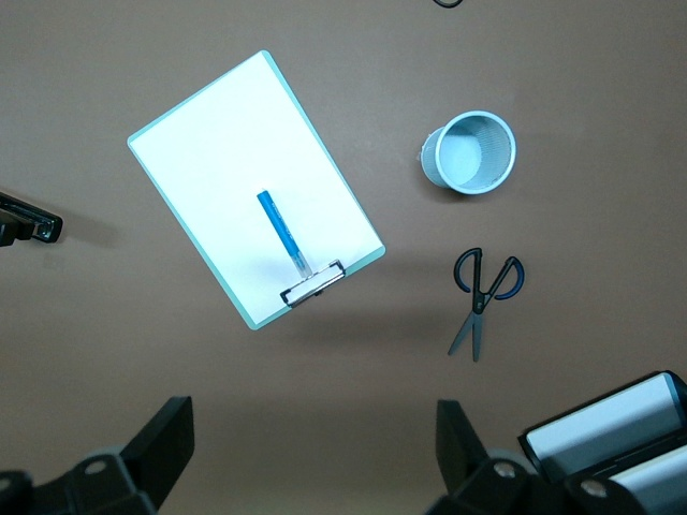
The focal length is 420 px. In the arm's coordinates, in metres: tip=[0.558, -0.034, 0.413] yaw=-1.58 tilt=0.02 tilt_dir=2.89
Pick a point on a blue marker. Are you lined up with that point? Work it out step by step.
Blue marker: at (268, 204)
Going straight down, the gripper lands at: (336, 263)
Gap right in the picture ≈ -0.088 m
Gap up in the picture ≈ 0.080 m
Picture right, in the arm's axes = (cos(yaw), sin(yaw)) = (cos(-1.58), sin(-1.58)) = (-0.009, -1.000)
Picture up, in the arm's axes = (-sin(yaw), cos(yaw)) = (1.000, -0.009)
Move = gap right × picture right + gap up × picture up = -0.088 × (-0.009, -1.000) + 0.080 × (1.000, -0.009) = (0.081, 0.087) m
Target = tip + move = (0.558, -0.034) + (0.081, 0.087) = (0.639, 0.053) m
Distance to move = √(0.081² + 0.087²) = 0.119 m
Lined up (within 0.02 m)? 0.119 ≥ 0.02, so no
